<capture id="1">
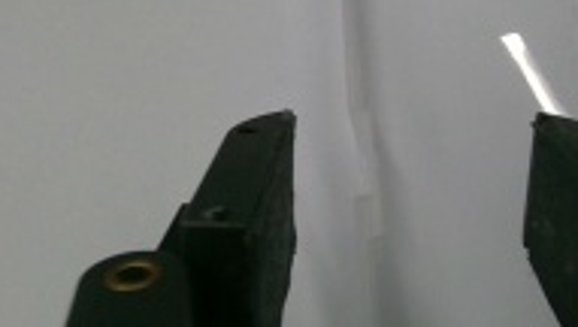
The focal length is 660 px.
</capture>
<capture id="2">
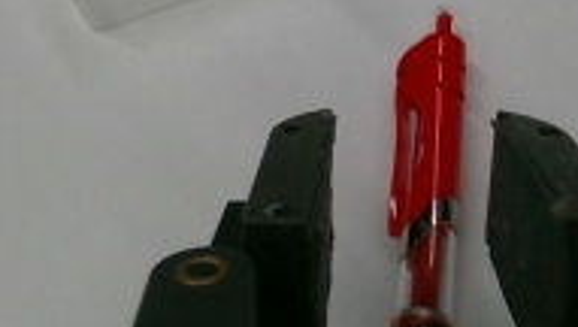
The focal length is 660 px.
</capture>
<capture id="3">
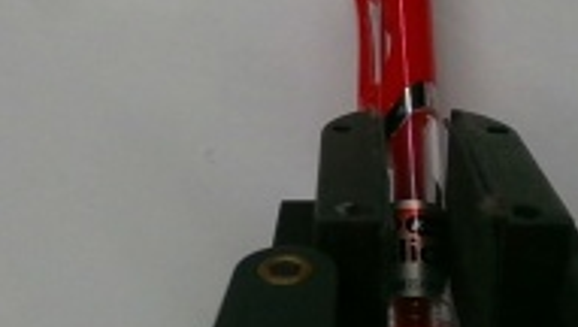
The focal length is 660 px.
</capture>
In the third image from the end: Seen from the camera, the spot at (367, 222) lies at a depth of sixteen centimetres.
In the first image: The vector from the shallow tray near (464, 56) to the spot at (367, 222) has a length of six centimetres.
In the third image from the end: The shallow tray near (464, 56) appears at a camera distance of eighteen centimetres.
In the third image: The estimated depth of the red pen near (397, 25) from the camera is ten centimetres.
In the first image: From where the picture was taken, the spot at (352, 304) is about fifteen centimetres away.
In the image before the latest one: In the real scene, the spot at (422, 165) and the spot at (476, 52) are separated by five centimetres, point to point.
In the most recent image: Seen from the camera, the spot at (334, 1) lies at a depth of fifteen centimetres.
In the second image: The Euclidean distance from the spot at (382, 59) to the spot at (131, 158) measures seven centimetres.
